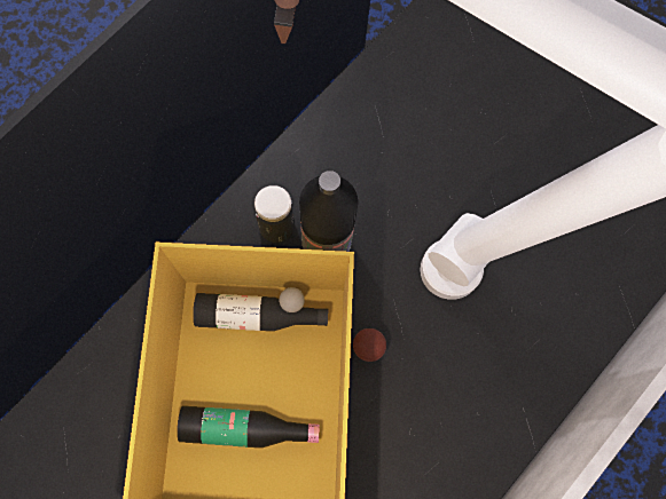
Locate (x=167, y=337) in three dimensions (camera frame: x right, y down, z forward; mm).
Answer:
(-272, 145, 1060)

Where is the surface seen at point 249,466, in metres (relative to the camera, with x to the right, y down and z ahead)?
(-0.141, 0.366, 1.091)

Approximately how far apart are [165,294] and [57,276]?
2.163 feet

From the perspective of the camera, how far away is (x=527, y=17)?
0.560m

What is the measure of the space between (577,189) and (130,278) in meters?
1.492

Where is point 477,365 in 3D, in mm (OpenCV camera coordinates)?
(247, 201, 1156)

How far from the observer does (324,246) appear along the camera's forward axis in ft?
3.478

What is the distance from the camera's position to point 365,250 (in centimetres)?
121.3

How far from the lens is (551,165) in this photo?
1272mm

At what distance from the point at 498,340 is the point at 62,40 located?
5.988ft

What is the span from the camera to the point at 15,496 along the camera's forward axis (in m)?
1.066

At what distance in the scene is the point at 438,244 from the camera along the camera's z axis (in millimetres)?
1067

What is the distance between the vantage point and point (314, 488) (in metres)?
1.084

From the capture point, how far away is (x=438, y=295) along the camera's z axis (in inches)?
46.60

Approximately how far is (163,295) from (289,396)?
0.940 ft

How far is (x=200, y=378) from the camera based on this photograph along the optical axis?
3.714 ft
